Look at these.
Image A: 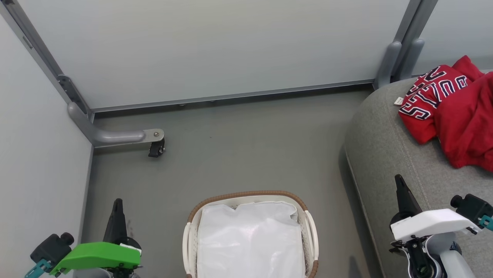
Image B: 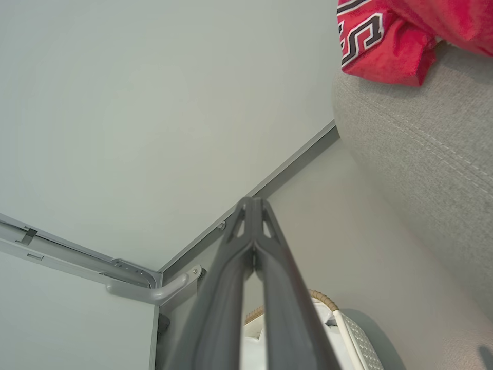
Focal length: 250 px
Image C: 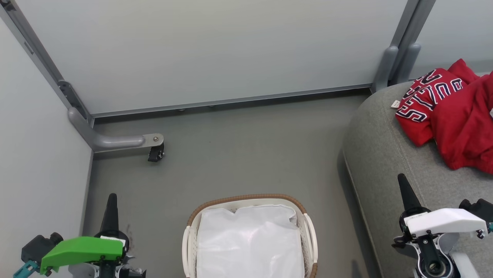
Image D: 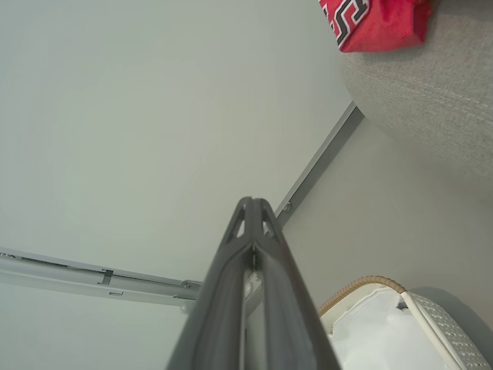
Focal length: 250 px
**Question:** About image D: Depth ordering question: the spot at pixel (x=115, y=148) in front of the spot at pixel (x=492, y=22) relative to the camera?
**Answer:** no

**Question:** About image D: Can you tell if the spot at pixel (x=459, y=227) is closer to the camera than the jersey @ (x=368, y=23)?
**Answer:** no

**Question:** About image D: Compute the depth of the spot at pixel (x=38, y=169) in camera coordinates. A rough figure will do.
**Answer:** 59 cm

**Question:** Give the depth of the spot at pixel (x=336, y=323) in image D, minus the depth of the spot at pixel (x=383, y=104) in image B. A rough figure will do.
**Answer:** 20 cm

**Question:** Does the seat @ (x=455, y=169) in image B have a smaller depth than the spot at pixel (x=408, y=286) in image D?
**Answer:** yes

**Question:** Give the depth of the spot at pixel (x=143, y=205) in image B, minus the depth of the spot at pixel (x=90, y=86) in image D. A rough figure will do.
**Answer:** 21 cm

